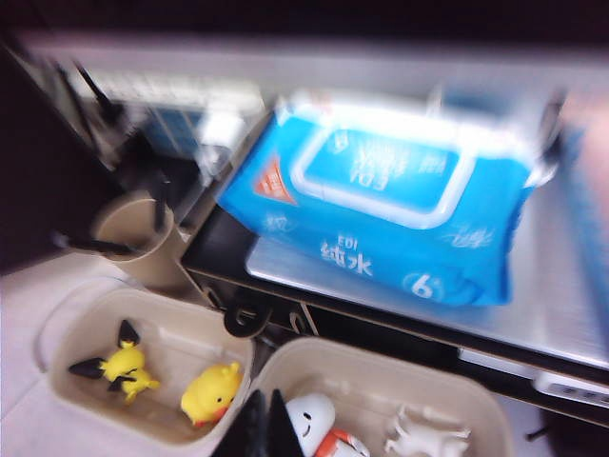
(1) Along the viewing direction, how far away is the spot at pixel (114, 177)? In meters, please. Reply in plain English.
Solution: The spot at pixel (114, 177) is at a depth of 0.431 meters.
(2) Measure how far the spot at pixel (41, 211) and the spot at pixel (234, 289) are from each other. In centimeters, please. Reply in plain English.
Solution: In the real scene, the spot at pixel (41, 211) and the spot at pixel (234, 289) are separated by 21.4 centimeters, point to point.
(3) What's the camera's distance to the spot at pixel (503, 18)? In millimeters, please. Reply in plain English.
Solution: From the lens, the spot at pixel (503, 18) is about 175 millimeters away.
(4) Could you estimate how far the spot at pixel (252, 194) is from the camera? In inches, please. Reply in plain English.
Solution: Seen from the camera, the spot at pixel (252, 194) lies at a depth of 12.2 inches.
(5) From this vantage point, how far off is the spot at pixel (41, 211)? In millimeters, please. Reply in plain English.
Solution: From the lens, the spot at pixel (41, 211) is about 412 millimeters away.
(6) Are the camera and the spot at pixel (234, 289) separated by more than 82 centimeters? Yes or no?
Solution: no
